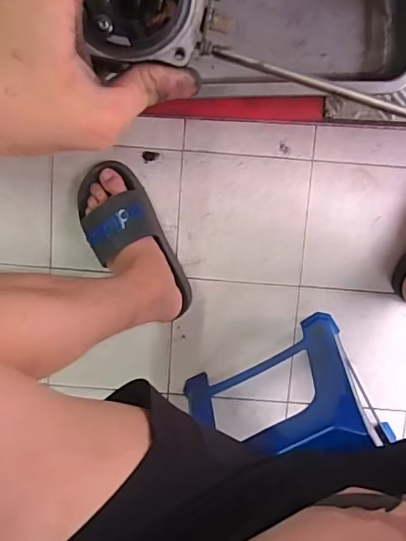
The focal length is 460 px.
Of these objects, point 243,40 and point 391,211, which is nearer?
point 243,40

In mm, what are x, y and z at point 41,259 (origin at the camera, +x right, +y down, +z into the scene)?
(-255, -20, 746)

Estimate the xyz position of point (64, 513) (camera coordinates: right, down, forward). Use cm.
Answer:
(-9.1, 16.0, 32.5)

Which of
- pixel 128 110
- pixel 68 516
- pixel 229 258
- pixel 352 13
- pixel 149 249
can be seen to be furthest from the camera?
pixel 229 258

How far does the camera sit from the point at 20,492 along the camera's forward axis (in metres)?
0.307

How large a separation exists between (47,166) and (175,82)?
0.566m

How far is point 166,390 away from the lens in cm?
79.3

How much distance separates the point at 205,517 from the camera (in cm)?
38.4

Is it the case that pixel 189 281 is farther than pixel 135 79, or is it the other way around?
pixel 189 281

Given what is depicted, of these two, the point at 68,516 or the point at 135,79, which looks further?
the point at 68,516

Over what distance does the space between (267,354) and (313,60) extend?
0.462 m

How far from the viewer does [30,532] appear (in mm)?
316

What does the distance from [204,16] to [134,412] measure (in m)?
0.330

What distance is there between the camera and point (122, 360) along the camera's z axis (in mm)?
789

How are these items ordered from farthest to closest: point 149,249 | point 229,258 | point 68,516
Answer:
point 229,258 > point 149,249 > point 68,516

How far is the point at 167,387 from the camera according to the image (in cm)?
79.2

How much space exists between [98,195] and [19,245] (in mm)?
153

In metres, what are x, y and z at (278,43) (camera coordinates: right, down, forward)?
(0.082, -0.248, 0.482)

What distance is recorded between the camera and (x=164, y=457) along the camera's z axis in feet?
1.287

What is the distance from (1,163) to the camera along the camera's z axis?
27.32 inches

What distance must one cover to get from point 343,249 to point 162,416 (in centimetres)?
41.8

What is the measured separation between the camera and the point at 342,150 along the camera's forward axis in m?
0.689

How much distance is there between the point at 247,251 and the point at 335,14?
1.188 feet
